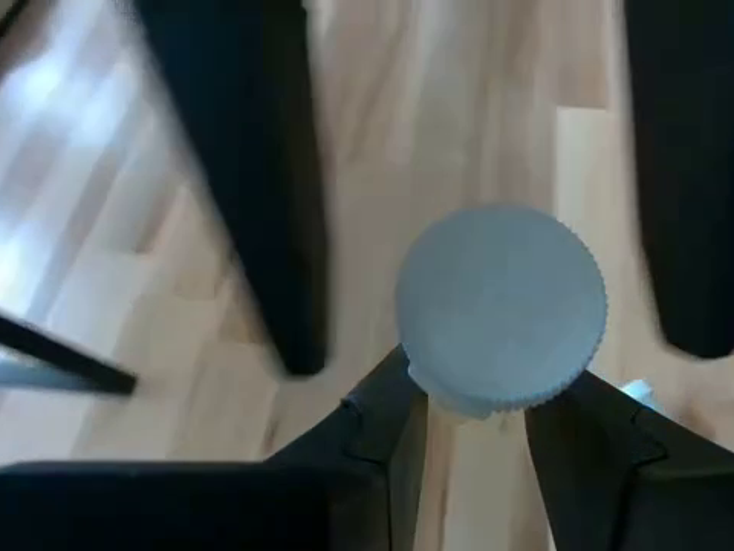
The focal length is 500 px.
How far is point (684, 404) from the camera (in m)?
0.227
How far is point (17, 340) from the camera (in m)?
0.174
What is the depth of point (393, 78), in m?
0.329
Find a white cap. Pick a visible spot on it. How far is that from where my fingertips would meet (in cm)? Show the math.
Where the fingertips would meet: pixel (483, 366), depth: about 11.0 cm
White cap: pixel (500, 283), depth: about 6.7 cm
Ahead = object depth - fingertip depth = 6.7 - 11.0 = -4.3 cm
Right of the fingertips: about -0.2 cm
Down from the fingertips: about -1.9 cm
Total distance = sqrt(ahead^2 + right^2 + down^2) = sqrt((-4.3)^2 + (-0.2)^2 + (-1.9)^2) = 4.7 cm
